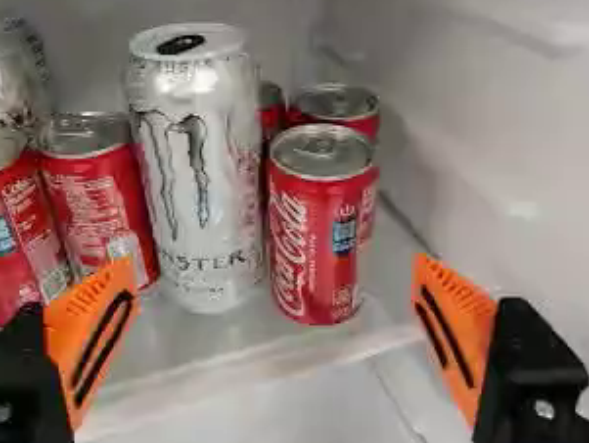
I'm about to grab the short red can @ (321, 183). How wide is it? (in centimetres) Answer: 4.7 centimetres.
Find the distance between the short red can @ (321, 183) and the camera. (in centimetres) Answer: 21.7 centimetres.
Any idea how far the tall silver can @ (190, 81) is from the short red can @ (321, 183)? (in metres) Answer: 0.075 metres.
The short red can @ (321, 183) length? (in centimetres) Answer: 11.2 centimetres.
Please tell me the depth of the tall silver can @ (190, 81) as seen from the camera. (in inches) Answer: 8.1 inches.
